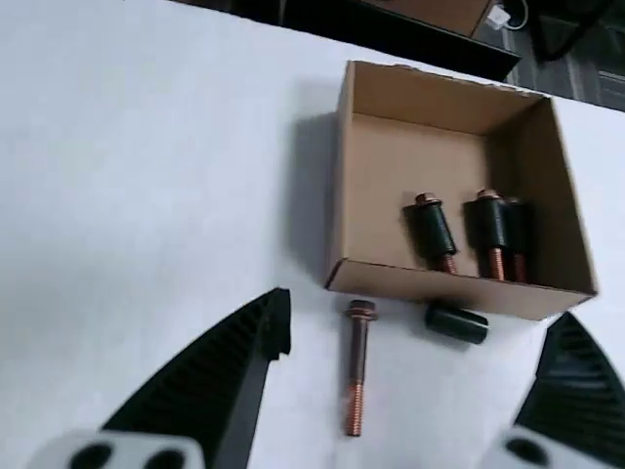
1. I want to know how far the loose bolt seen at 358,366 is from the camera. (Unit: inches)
9.7
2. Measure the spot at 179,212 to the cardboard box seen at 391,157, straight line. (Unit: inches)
6.2
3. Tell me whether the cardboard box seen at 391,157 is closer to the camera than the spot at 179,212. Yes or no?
No
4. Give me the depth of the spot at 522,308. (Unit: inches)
10.7
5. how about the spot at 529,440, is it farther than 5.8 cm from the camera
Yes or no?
Yes
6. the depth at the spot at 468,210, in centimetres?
31.9
